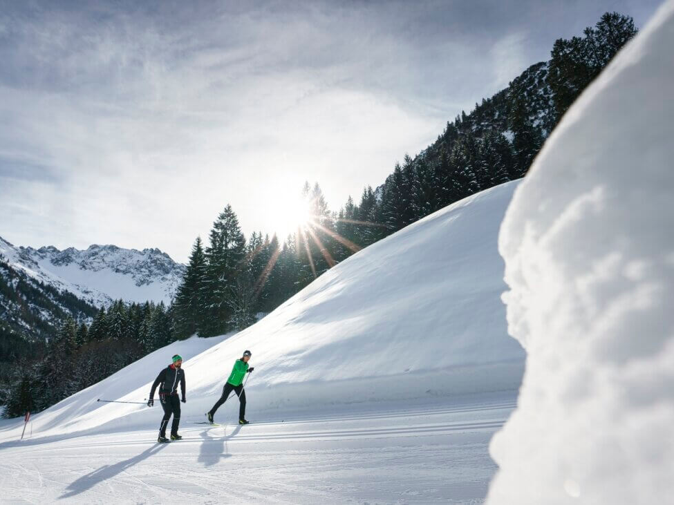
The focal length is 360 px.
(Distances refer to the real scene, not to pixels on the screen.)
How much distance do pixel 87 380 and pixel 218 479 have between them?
50089 mm

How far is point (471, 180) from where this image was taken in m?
39.6

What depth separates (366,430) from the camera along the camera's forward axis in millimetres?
5262

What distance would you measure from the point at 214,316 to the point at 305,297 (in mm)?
21101

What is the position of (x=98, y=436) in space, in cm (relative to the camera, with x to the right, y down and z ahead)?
(-663, 511, 982)

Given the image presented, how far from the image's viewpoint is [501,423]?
4490mm

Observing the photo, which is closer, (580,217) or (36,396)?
(580,217)

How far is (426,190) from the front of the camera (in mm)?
40620

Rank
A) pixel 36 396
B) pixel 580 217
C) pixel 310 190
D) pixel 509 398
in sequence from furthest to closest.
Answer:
1. pixel 310 190
2. pixel 36 396
3. pixel 509 398
4. pixel 580 217

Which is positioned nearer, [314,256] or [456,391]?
[456,391]

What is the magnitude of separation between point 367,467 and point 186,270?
133 feet

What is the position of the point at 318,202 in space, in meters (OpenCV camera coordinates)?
(-3.76, -9.81, 70.44)

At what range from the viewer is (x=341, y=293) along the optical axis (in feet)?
43.4

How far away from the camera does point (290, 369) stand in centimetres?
859

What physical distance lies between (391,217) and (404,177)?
7.68 m

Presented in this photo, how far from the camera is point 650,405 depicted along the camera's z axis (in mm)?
546

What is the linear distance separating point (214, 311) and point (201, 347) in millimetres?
4383

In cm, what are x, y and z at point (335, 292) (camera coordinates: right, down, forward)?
(-7, 156, 1390)

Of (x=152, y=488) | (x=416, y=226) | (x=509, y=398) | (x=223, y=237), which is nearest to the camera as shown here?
(x=152, y=488)

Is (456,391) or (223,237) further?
(223,237)

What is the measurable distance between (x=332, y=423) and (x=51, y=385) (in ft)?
195

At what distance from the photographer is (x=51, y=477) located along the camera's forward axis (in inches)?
218

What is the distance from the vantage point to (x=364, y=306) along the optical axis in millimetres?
11040
